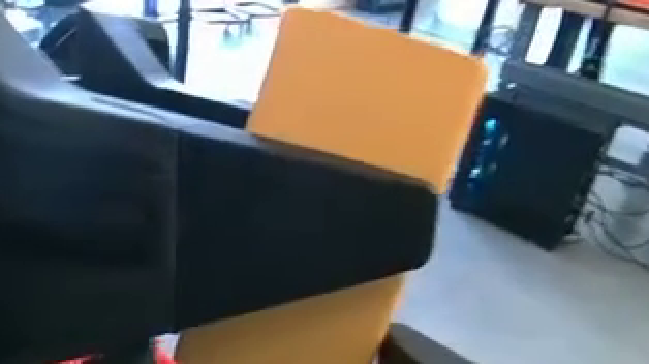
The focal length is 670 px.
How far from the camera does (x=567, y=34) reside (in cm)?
323.8

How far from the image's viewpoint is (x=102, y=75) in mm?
129

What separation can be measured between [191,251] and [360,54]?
0.039m

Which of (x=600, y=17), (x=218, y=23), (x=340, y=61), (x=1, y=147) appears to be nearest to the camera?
(x=1, y=147)

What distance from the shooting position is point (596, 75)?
325.1 cm

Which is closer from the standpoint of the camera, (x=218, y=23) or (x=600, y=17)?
(x=600, y=17)

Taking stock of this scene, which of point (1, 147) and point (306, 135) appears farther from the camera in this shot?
point (306, 135)

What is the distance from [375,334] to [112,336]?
1.68 inches

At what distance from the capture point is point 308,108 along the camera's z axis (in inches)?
4.20

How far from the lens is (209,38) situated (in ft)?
15.498

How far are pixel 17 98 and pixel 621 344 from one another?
2550 millimetres

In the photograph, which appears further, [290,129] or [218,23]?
[218,23]

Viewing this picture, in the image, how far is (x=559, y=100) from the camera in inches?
117.49

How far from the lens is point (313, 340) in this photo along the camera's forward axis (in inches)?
4.34

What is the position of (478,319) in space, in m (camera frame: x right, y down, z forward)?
(0.502, 0.463, 2.316)

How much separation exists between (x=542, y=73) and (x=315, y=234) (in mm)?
3088

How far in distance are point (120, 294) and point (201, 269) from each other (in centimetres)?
1.2

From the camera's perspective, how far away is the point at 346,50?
10.4 cm

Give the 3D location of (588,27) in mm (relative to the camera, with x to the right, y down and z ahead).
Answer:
(1126, -663, 3216)

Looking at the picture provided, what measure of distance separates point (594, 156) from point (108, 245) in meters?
2.934

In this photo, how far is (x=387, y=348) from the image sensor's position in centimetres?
10.2

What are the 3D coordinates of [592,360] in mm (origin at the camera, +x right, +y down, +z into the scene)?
(832, 571, 2235)

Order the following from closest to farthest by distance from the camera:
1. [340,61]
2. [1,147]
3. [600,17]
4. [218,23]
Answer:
[1,147] < [340,61] < [600,17] < [218,23]
